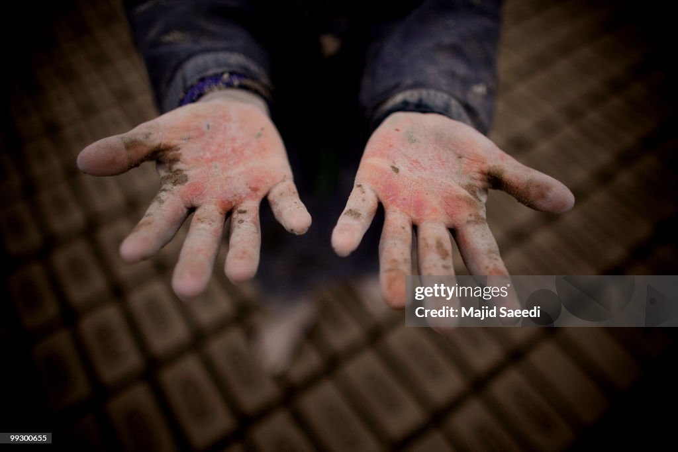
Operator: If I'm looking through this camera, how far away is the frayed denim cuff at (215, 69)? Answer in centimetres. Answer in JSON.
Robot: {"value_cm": 34.5}
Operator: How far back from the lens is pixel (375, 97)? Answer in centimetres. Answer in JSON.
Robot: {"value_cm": 36.3}
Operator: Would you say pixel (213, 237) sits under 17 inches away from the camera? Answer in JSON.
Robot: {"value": true}
